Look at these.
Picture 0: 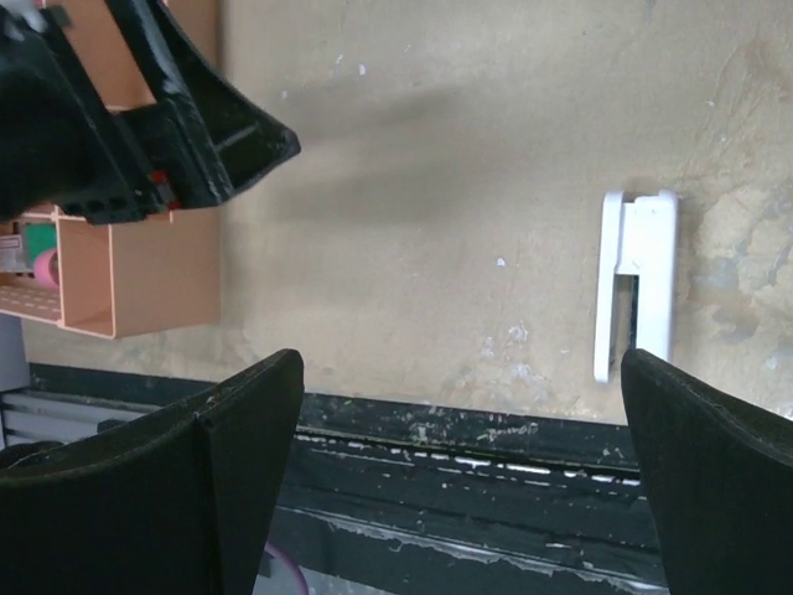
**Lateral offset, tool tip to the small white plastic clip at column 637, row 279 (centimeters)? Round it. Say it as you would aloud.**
right: nine centimetres

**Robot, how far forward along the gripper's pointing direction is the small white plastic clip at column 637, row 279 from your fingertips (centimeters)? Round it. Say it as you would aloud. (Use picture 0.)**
eleven centimetres

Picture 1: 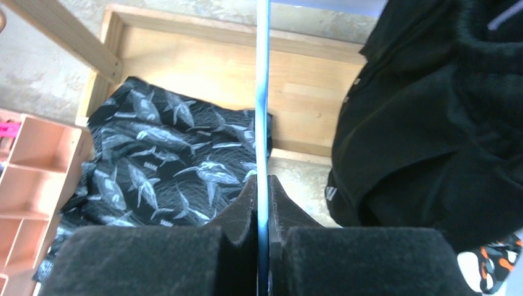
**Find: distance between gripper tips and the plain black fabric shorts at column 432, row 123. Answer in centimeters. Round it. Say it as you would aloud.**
ten centimetres

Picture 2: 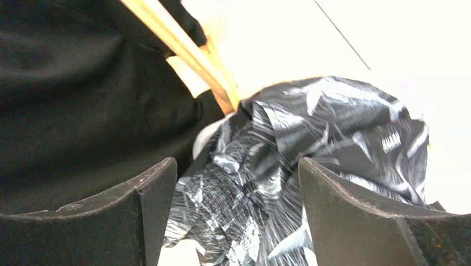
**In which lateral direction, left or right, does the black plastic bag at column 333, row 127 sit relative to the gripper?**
right

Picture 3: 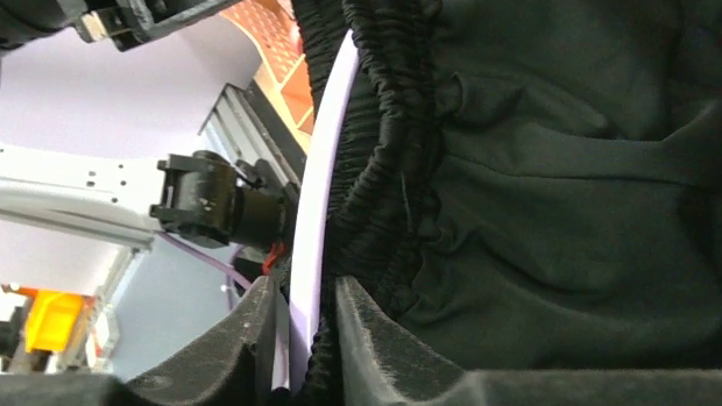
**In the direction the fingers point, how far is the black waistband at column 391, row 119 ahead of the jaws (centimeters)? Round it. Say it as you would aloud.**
five centimetres

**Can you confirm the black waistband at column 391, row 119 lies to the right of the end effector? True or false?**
true

